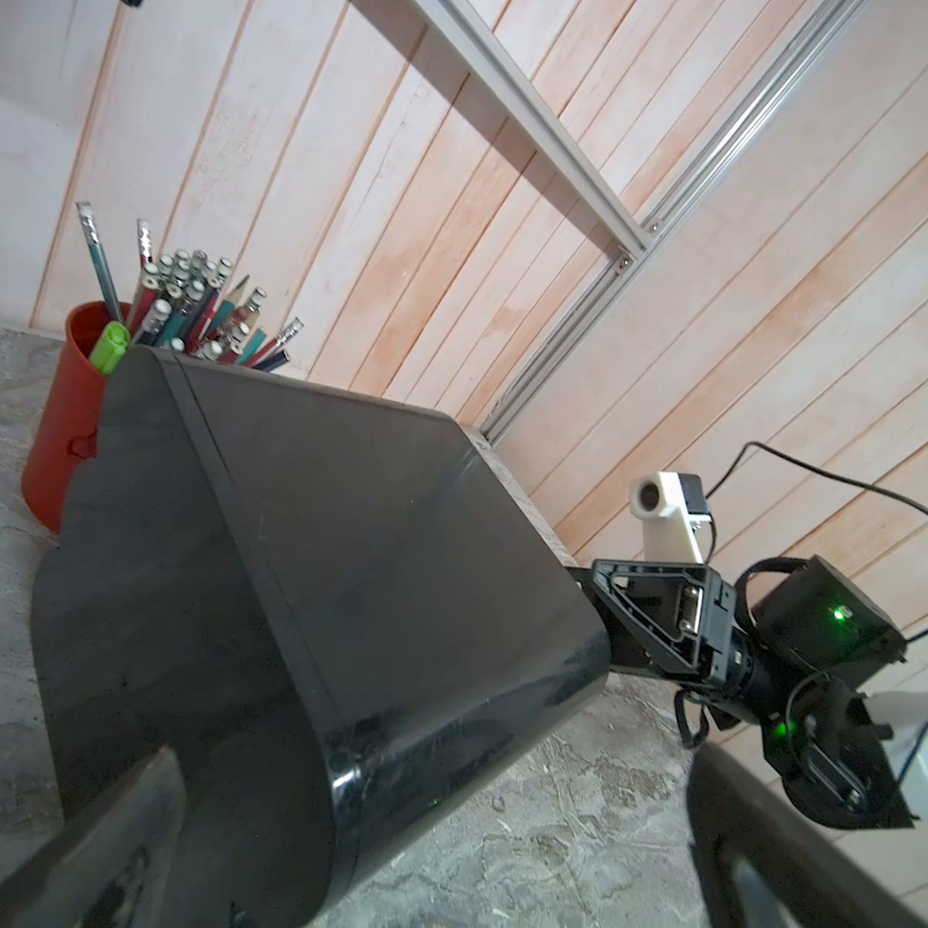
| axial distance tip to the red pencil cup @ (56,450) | 21 cm |
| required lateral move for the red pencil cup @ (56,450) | left |
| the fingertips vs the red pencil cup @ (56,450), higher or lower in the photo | lower |
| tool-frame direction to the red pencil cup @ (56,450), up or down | down |
